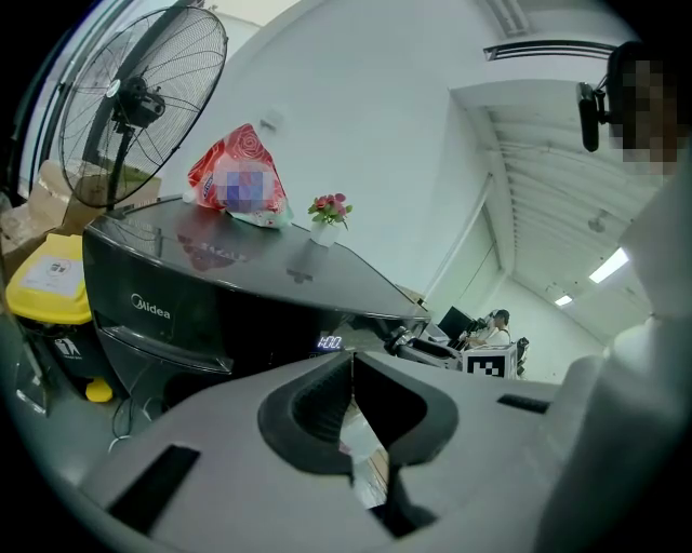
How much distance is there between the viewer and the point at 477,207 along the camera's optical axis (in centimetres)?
153.7

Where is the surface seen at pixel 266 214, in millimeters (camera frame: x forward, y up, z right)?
(305, 122, -169)

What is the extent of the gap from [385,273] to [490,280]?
395.3cm

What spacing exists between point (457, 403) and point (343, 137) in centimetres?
103.7

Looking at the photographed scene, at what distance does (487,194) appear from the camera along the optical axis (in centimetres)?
151.4

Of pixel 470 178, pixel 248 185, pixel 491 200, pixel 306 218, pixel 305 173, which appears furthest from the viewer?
pixel 491 200

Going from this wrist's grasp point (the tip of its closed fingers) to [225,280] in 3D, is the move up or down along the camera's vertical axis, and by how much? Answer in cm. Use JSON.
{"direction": "up", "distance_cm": 4.7}

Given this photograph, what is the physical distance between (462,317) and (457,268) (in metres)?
0.77

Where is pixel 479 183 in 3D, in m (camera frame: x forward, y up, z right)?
(1.406, 1.021, 1.475)

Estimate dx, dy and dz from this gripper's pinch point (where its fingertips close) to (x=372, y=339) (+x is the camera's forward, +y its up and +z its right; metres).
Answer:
(0.141, -0.054, 0.030)

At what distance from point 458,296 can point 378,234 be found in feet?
8.76

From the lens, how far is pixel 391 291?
0.41 meters

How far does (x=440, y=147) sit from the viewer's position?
0.99m

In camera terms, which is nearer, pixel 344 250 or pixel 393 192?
pixel 344 250

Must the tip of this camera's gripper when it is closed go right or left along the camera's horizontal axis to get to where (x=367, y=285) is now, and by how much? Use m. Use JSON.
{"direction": "right", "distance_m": 0.031}

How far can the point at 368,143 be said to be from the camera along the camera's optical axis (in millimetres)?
791

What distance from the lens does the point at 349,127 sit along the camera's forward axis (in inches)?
27.97

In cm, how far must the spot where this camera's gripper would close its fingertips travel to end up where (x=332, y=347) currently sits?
11.4

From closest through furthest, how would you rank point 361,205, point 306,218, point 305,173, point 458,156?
point 305,173, point 306,218, point 361,205, point 458,156

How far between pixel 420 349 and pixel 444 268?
172.2cm

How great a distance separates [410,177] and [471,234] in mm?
1754

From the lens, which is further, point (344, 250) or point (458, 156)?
point (458, 156)

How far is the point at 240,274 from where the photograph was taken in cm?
14.5

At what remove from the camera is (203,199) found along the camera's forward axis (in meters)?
0.24

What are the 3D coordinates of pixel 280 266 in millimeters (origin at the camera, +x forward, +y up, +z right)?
(213, 10, -93)

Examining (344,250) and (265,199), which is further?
(344,250)

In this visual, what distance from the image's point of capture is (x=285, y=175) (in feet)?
2.35
